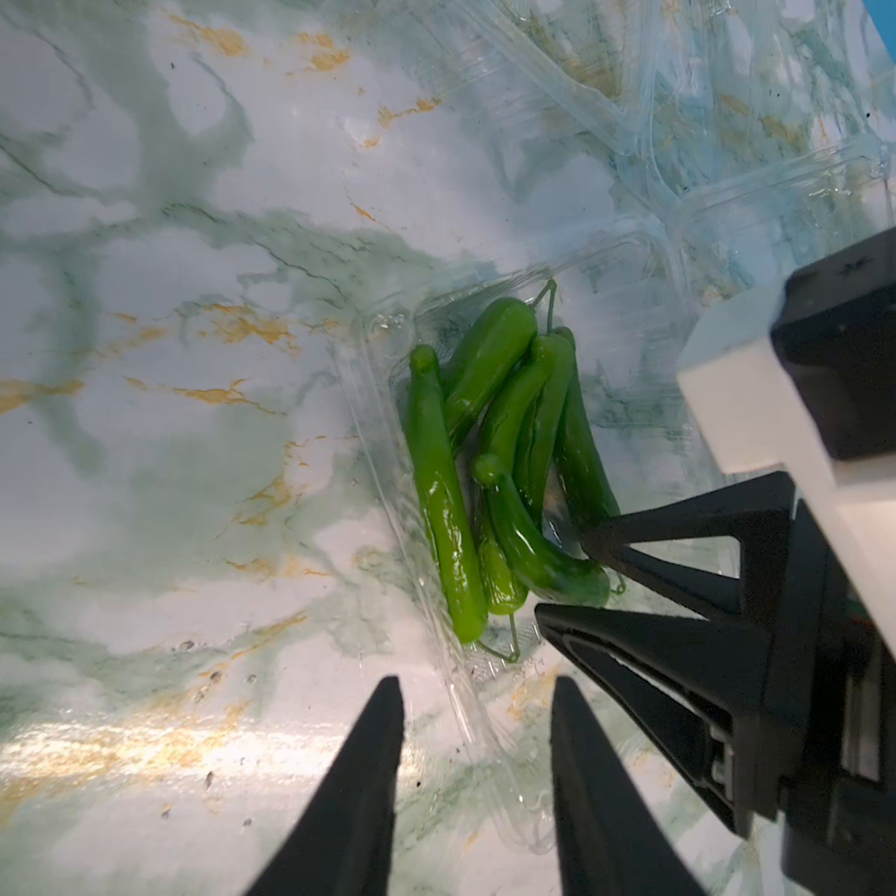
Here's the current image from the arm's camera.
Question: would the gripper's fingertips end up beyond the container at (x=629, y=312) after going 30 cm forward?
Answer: yes

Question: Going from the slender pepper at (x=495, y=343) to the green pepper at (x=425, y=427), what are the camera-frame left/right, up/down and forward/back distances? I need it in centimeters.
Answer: left by 2.6 / down by 3.0 / back by 1.1

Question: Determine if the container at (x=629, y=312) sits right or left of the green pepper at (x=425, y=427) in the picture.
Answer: right

